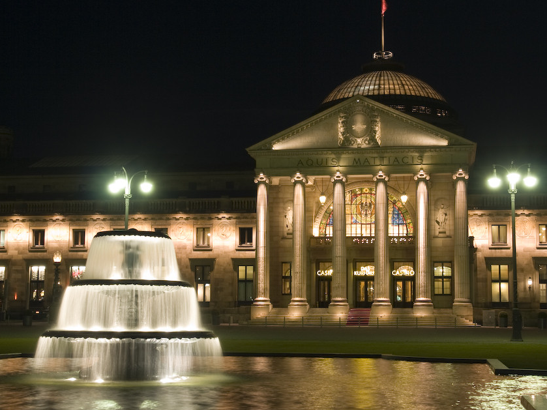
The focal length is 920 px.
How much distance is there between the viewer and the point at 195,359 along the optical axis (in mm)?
27888

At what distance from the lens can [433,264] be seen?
7686cm

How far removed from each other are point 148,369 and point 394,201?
58.3 m

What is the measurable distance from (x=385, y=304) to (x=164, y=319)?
48959 mm

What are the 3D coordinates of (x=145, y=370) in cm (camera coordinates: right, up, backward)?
(-324, -418, -2322)

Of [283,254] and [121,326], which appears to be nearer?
[121,326]

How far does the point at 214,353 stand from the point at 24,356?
9876 mm

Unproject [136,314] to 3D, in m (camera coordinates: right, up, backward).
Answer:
(-3.56, -2.85, -23.91)

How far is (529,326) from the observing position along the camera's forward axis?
6634 centimetres

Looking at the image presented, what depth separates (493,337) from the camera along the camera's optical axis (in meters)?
49.3

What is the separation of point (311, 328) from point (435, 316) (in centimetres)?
1277

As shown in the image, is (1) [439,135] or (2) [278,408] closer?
(2) [278,408]

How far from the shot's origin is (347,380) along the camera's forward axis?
2373 cm

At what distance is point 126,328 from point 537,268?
60785mm

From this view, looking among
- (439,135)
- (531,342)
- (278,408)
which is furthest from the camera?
(439,135)

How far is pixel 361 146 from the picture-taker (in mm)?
74067

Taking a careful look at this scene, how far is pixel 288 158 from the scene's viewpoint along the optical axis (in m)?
75.5

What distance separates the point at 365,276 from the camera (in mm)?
79464

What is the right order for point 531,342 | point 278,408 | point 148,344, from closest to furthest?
point 278,408, point 148,344, point 531,342

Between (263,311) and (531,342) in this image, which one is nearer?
(531,342)

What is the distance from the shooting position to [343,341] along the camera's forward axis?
43901mm

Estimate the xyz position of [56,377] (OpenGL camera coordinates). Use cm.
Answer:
(-570, -454, -2416)

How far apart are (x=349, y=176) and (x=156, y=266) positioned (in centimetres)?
5118
